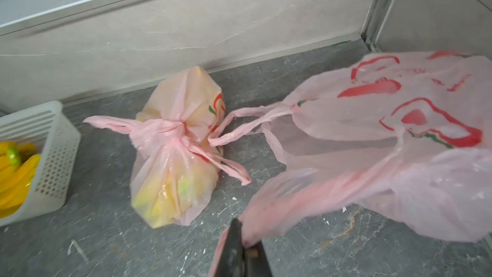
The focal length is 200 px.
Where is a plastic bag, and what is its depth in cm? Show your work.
Pixel: (178, 164)
Edge pixels: (149, 98), (203, 208)
Span in pixels = sqrt((203 - 149)**2 + (208 - 98)**2) = 123 px
Actual span ~ 22.6 cm
Distance from the camera = focal length * actual span / span in pixels = 200 * 22.6 / 123 = 36.7 cm
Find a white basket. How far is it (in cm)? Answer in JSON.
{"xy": [38, 125], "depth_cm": 52.4}
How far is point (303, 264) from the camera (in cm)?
34.2
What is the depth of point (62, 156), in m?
0.483
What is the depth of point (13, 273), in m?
0.420
